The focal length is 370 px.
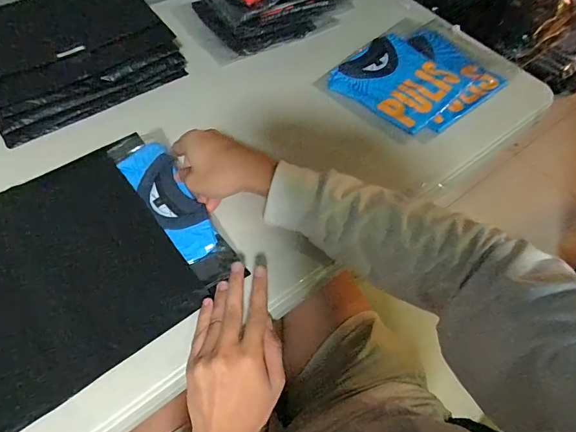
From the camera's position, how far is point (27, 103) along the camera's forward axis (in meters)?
0.499

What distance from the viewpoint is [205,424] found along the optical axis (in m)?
0.330

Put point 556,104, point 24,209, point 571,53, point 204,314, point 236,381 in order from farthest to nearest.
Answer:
point 556,104 > point 571,53 > point 24,209 > point 204,314 > point 236,381

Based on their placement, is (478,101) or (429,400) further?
(478,101)

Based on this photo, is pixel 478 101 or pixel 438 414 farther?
pixel 478 101

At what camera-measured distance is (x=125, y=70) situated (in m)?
0.548

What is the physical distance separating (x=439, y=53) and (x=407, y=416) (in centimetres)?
57.0

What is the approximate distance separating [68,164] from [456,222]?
18.83 inches

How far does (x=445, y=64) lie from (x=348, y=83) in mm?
174

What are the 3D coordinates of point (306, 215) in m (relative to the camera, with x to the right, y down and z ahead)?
(0.019, 0.000, 0.384)

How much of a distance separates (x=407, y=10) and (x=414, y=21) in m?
0.043

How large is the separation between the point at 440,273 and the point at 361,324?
25.4 cm

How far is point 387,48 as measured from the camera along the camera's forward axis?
63.3 cm

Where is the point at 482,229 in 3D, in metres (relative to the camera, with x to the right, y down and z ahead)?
(0.177, 0.012, 0.341)

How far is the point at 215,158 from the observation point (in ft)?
1.286

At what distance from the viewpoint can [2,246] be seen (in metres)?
0.441

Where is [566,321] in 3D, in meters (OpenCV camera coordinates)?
(0.195, 0.074, 0.261)

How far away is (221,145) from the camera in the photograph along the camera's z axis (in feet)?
1.294

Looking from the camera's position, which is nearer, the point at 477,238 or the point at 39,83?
the point at 477,238

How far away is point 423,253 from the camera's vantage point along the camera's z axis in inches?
13.73

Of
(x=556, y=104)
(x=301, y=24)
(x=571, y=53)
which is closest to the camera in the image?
(x=301, y=24)

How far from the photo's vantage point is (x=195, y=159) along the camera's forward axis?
401 millimetres

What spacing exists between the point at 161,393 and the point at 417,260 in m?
0.283
